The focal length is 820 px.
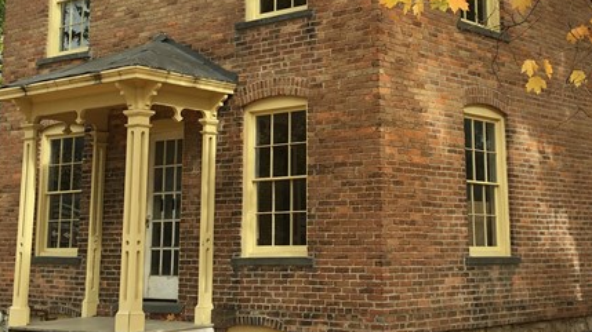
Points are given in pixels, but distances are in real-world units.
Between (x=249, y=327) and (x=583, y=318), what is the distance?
200 inches

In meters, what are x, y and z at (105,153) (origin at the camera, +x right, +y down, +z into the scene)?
(-2.71, -0.18, 11.73)

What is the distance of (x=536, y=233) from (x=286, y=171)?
12.0ft

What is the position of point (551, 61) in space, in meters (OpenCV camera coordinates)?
(3.79, -1.56, 11.98)

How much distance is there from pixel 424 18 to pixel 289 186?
264cm

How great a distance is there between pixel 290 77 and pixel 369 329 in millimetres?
3165

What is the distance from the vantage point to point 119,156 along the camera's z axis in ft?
38.1

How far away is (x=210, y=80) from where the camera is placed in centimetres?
1002

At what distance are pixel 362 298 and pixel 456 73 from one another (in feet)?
10.4

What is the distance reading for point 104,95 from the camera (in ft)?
33.2

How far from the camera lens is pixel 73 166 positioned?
1222 cm

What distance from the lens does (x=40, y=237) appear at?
12.4m

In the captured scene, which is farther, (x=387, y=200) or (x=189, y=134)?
(x=189, y=134)

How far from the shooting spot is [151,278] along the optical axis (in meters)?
11.3

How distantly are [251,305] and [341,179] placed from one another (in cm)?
192

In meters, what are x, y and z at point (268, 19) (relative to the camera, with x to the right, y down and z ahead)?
(-0.35, -1.85, 10.27)

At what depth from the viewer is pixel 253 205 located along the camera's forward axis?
1020 cm

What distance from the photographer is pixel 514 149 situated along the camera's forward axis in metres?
10.9

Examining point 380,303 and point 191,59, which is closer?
point 380,303

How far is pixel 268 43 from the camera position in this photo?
33.7 ft
